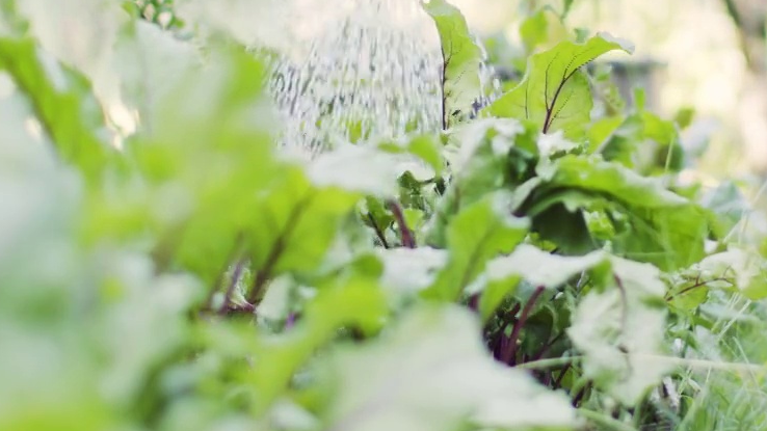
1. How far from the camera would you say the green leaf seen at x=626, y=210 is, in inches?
58.8 inches or so.
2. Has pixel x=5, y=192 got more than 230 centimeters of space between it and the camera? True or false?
false
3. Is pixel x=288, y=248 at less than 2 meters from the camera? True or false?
true
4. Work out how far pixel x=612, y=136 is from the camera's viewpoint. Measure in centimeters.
Its depth is about 182.1 centimeters.
